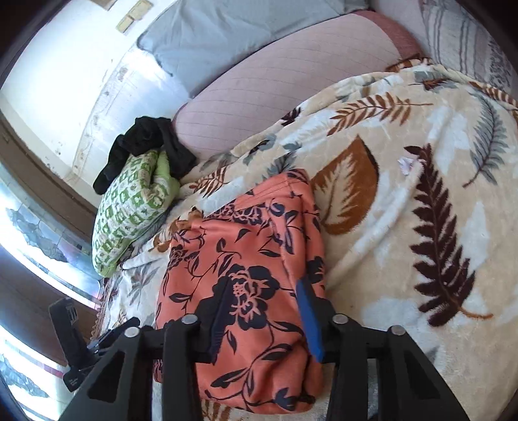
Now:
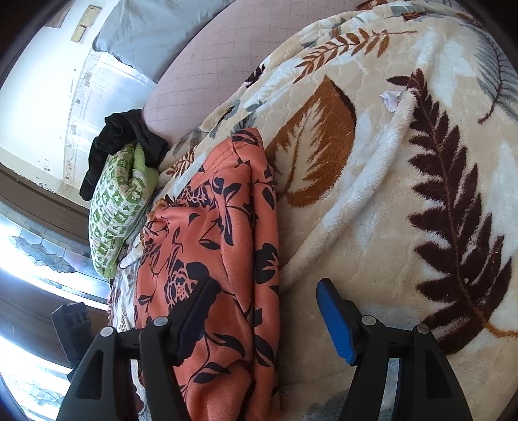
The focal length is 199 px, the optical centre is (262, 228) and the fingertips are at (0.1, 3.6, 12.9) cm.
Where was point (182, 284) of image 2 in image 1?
[242, 283]
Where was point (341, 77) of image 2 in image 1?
[370, 139]
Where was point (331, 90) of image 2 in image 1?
[360, 148]
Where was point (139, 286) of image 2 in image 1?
[171, 285]
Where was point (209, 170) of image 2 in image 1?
[259, 195]
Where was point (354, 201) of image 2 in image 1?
[377, 234]
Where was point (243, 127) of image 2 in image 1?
[284, 163]
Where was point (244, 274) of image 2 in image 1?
[301, 276]
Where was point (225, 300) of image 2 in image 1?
[283, 295]
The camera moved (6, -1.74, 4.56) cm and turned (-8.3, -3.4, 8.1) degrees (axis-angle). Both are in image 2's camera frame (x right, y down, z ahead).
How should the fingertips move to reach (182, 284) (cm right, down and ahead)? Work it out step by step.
Same point in image 1: (242, 283)
Lens distortion: too large to triangulate
Estimated depth ≈ 14.4 cm
Right of the camera ≈ -6.3 cm
Down from the camera ≈ 4.4 cm
From the fingertips = (right, down, depth) - fingertips = (-6.3, 4.4, 14.4) - (0.1, 3.6, 12.9) = (-6.4, 0.8, 1.5) cm
Between the fingers? no
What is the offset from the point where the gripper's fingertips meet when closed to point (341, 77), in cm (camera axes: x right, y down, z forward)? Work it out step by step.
Same point in image 1: (370, 139)
Lens distortion: too large to triangulate
Estimated depth ≈ 15.7 cm
Right of the camera ≈ 8.6 cm
Down from the camera ≈ -16.4 cm
From the fingertips = (right, down, depth) - fingertips = (8.6, -16.4, 15.7) - (0.1, 3.6, 12.9) = (8.5, -20.0, 2.8) cm
Between the fingers? no
